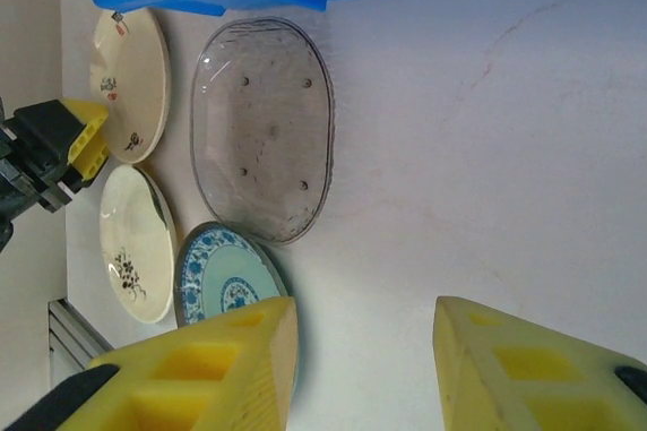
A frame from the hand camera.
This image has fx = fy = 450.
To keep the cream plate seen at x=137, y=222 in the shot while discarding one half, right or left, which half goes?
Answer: right
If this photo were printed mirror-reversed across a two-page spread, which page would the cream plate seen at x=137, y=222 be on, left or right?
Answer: right
